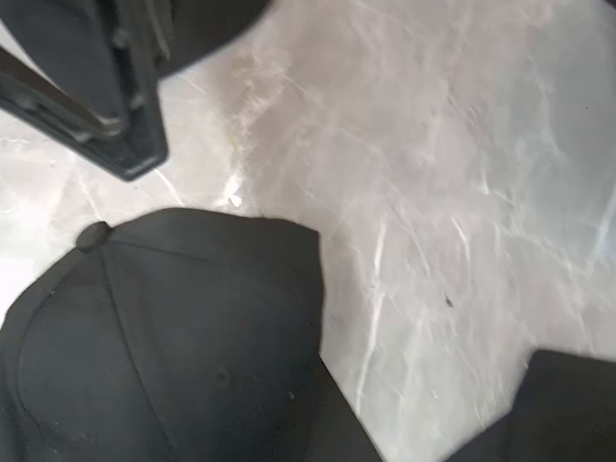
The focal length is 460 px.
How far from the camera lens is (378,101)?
338mm

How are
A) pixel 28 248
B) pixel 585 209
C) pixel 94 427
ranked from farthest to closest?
pixel 585 209 → pixel 28 248 → pixel 94 427

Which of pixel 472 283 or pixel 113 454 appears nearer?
pixel 113 454

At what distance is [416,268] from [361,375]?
70mm

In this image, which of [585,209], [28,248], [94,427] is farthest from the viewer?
[585,209]

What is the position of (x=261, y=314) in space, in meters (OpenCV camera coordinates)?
(-0.018, 0.029, 0.172)

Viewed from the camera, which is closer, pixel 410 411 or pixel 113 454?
pixel 113 454

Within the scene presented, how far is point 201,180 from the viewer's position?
0.295m

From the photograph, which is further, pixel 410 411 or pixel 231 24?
pixel 231 24

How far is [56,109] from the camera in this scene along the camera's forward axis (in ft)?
0.329

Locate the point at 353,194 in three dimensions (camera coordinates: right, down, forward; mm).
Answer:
(25, -20, 307)

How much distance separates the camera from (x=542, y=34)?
1.244ft

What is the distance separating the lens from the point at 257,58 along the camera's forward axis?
0.339 metres

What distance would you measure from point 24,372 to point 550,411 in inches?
9.47

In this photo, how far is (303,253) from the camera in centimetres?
20.1

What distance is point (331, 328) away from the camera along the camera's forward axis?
0.269 m

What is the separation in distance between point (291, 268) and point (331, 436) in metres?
0.105

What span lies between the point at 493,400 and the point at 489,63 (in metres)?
0.211

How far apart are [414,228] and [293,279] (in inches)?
5.30

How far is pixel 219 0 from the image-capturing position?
338mm

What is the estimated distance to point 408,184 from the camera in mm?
316

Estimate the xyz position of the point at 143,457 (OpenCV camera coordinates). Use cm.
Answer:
(-5.9, 7.7, 15.1)

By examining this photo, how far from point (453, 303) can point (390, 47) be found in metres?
0.174
